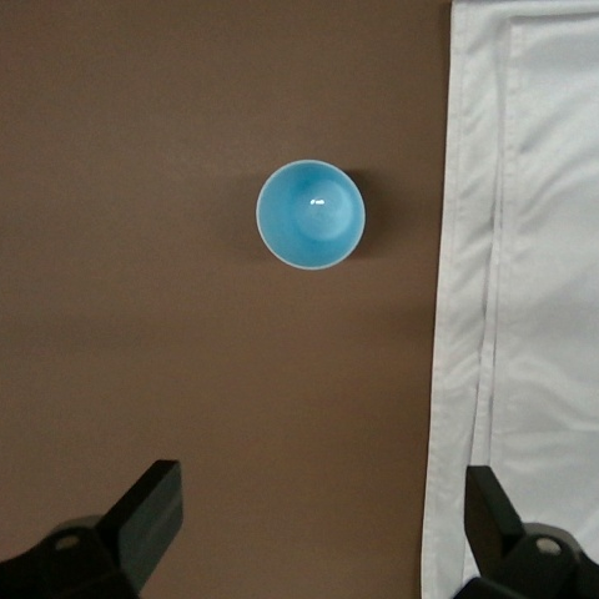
If the white fabric @ (593, 342) were dragged vertically to the bottom of the photo, would the bottom-left quarter contain it? Answer in JSON.
=> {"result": "no"}
If the white fabric @ (593, 342) were pushed a little toward the left edge of the frame, would it get farther from the centre? Answer in JSON.
=> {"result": "no"}
